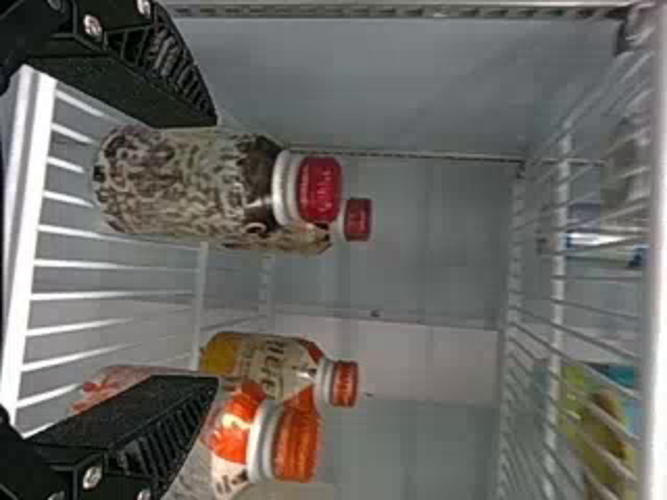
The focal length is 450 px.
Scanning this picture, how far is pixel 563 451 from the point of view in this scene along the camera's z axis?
28.3cm

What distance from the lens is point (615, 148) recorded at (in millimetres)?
212

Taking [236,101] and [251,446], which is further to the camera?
[236,101]

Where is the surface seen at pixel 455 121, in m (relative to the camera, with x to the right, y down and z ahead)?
(0.108, -0.114, 0.391)

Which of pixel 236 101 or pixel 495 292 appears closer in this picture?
pixel 236 101

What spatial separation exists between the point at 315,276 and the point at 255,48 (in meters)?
0.307

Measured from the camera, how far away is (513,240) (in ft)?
1.557

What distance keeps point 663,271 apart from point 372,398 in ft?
1.342

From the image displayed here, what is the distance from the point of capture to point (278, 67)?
1.039ft

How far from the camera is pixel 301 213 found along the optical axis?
0.253m

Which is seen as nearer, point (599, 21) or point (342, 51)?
point (599, 21)

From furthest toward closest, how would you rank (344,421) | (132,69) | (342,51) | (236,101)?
(344,421) > (236,101) > (342,51) > (132,69)

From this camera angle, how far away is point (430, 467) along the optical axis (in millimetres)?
507

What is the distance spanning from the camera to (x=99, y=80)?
0.445ft

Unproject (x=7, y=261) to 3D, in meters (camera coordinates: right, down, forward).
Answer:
(-0.147, 0.005, 0.221)

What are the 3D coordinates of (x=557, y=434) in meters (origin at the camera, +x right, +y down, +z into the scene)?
(0.152, 0.126, 0.292)

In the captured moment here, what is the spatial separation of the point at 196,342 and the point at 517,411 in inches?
12.01

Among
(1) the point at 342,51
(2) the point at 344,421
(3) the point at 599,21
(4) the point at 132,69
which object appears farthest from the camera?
(2) the point at 344,421

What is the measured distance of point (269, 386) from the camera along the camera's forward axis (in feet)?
1.195

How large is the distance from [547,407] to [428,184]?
0.287 m

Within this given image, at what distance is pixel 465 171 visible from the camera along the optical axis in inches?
20.20

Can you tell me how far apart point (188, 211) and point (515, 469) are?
1.244 feet

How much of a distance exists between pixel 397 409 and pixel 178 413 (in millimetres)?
408
